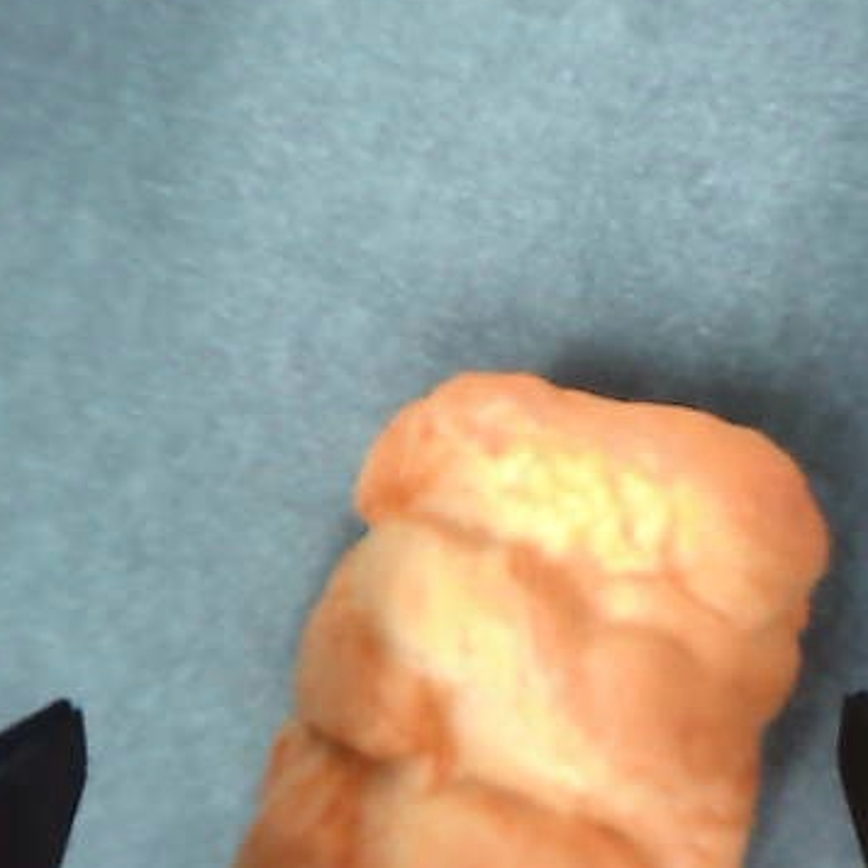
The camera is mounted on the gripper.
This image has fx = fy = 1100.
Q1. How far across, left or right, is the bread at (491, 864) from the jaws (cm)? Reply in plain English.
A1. Centering the tool tip on the bread calls for a sideways translation of 0.2 centimeters to the right.

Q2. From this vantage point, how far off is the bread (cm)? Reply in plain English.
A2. The camera is separated from the bread by 11.2 centimeters.

